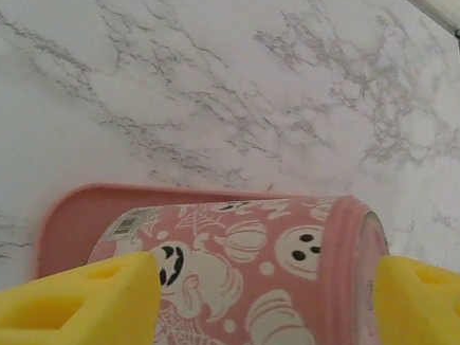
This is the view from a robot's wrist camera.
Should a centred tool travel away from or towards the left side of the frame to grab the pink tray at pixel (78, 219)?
towards
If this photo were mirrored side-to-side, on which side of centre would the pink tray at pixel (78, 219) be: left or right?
right
